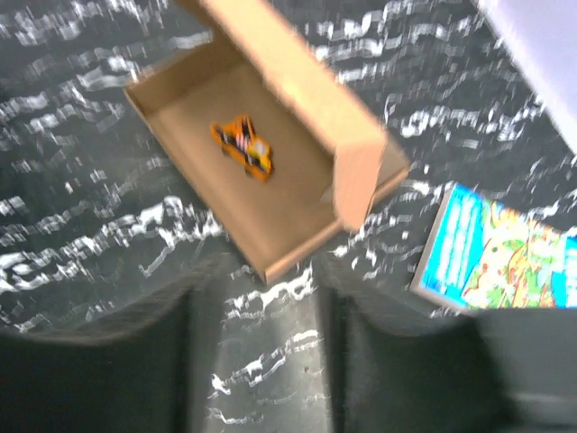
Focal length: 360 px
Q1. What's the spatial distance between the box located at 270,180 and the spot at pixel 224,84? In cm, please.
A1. 14.8 cm

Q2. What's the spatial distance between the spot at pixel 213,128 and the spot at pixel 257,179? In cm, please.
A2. 7.9 cm

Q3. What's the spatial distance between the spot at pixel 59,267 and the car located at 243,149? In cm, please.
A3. 23.7 cm

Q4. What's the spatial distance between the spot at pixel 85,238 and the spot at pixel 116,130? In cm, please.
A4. 13.7 cm

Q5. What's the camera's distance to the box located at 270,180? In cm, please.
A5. 41.5 cm

